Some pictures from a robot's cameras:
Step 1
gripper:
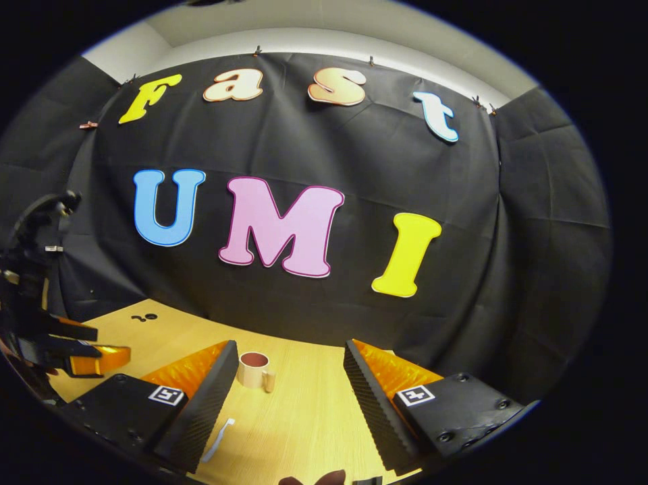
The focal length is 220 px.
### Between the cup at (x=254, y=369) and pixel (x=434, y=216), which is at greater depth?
Pixel (x=434, y=216), it's more distant.

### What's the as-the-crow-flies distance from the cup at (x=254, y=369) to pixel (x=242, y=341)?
Estimated: 28.2 centimeters.

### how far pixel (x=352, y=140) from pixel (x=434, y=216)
My estimate is 37.6 centimeters.

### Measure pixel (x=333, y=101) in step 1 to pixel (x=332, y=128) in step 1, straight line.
It comes to 13.5 centimeters.

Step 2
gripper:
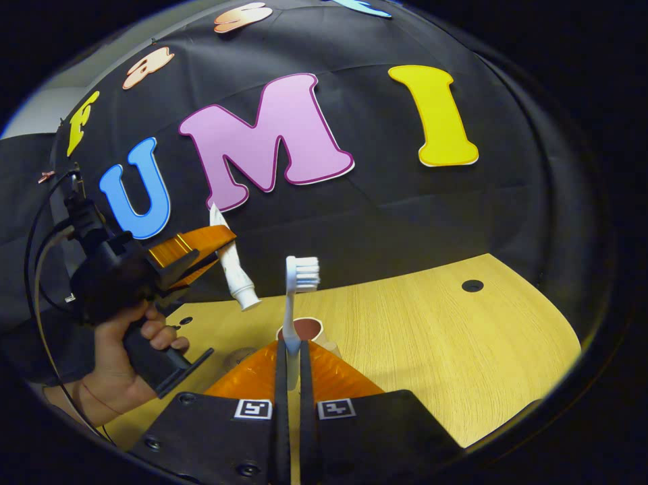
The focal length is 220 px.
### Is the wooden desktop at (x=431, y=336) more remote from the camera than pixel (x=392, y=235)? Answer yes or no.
No

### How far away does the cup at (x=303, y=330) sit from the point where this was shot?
Somewhere near 33.2 centimeters.

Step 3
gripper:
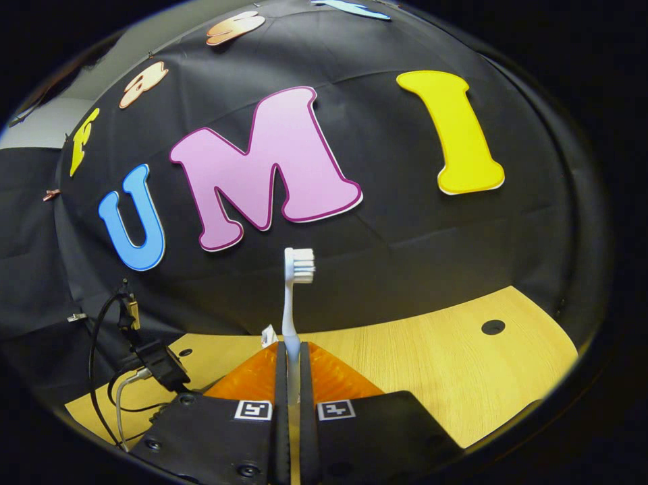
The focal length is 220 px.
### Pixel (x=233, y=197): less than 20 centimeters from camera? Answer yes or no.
No

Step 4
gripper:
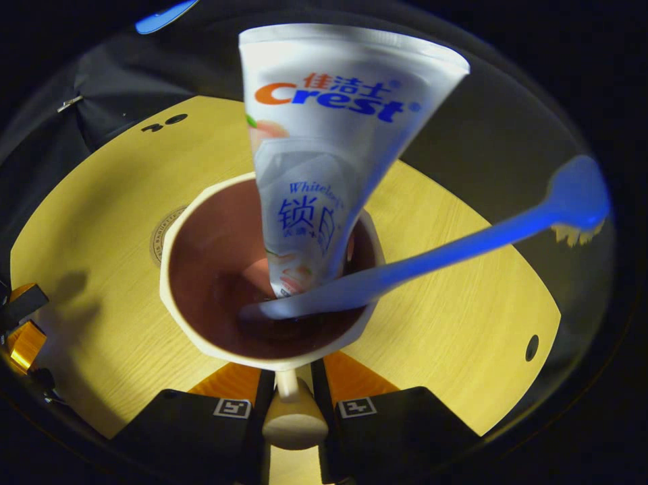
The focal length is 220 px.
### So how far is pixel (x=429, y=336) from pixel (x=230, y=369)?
The distance is about 17.7 centimeters.

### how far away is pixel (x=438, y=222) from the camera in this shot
I'd estimate 24.8 centimeters.

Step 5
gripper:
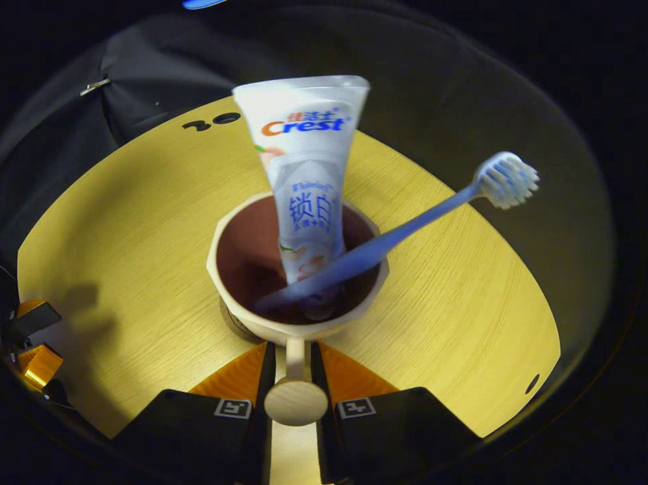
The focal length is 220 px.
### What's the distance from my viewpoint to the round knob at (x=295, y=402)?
Approximately 5.9 centimeters.

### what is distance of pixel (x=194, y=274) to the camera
That's 17.8 centimeters.

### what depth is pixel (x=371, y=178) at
About 26.9 centimeters from the camera.

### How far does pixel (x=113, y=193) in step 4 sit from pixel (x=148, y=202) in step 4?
I get 10.4 centimeters.

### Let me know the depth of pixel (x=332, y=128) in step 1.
It's about 61.5 centimeters away.

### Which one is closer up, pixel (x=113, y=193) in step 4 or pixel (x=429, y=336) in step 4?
Pixel (x=429, y=336) in step 4 is in front.

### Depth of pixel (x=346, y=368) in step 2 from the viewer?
9.9 centimeters, roughly.

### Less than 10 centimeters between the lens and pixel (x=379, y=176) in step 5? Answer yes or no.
No

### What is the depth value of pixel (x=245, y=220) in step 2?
That's 49.7 centimeters.

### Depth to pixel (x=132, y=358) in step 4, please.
About 11.6 centimeters from the camera.

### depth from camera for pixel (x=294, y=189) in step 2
It's roughly 45.6 centimeters from the lens.

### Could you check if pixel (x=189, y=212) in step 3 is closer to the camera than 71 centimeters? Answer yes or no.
Yes

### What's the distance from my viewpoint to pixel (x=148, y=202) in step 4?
Looks like 20.9 centimeters.

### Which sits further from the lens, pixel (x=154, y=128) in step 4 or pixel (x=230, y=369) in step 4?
I'd go with pixel (x=154, y=128) in step 4.

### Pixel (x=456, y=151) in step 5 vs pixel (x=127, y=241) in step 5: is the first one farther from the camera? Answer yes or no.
Yes

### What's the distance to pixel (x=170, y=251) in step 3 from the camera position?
Its depth is about 46.2 centimeters.

